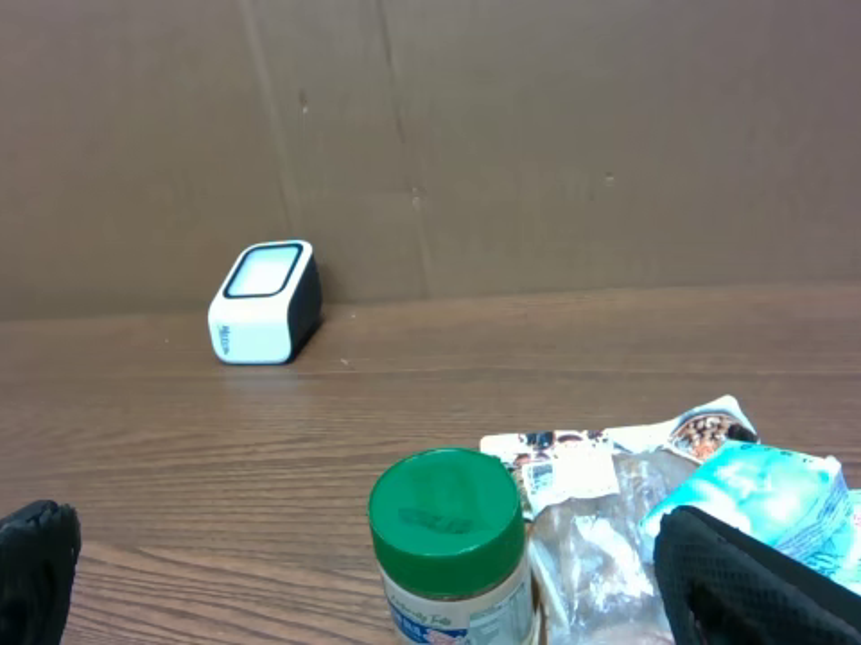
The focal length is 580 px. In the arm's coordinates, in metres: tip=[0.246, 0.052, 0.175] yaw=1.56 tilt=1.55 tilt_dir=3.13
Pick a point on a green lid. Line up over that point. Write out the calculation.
Green lid: pixel (445, 520)
Spot straight below the gripper: below the picture
Gap right in the picture ≈ 0.008 m
Gap up in the picture ≈ 0.106 m
Picture right, in the arm's axes = (cos(yaw), sin(yaw)) = (cos(1.56), sin(1.56)) = (0.011, 1.000)
Picture up, in the arm's axes = (-sin(yaw), cos(yaw)) = (-1.000, 0.011)
Move = gap right × picture right + gap up × picture up = 0.008 × (0.011, 1.000) + 0.106 × (-1.000, 0.011) = (-0.106, 0.009) m
New position = tip + move = (0.246, 0.052) + (-0.106, 0.009) = (0.140, 0.061) m
Distance to move = √((-0.106)² + 0.009²) = 0.106 m
Lined up before moving (within 0.02 m)? 0.106 ≥ 0.02, so no
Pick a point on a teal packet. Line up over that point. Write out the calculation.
Teal packet: pixel (768, 490)
Spot straight below the gripper: below the picture
Gap right in the picture ≈ 0.141 m
Gap up in the picture ≈ 0.115 m
Picture right, in the arm's axes = (cos(yaw), sin(yaw)) = (cos(1.56), sin(1.56)) = (0.011, 1.000)
Picture up, in the arm's axes = (-sin(yaw), cos(yaw)) = (-1.000, 0.011)
Move = gap right × picture right + gap up × picture up = 0.141 × (0.011, 1.000) + 0.115 × (-1.000, 0.011) = (-0.113, 0.142) m
New position = tip + move = (0.246, 0.052) + (-0.113, 0.142) = (0.133, 0.194) m
Distance to move = √((-0.113)² + 0.142²) = 0.181 m
Lined up before moving (within 0.02 m)? 0.181 ≥ 0.02, so no
